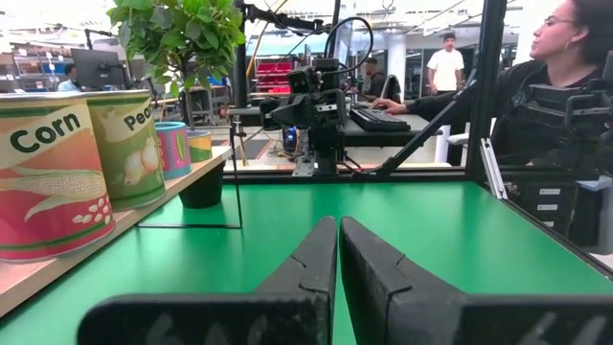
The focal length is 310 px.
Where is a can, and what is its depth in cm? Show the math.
Pixel: (56, 212)
Opposite edges: (57, 93), (57, 254)
Size in the image = 254 - 93 = 161 px
Actual size ≈ 10.0 cm
Depth = focal length * actual size / size in the image = 310 * 10.0 / 161 = 19.3 cm
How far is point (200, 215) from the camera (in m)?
0.609
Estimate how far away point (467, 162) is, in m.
0.758
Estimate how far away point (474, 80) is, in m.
0.701
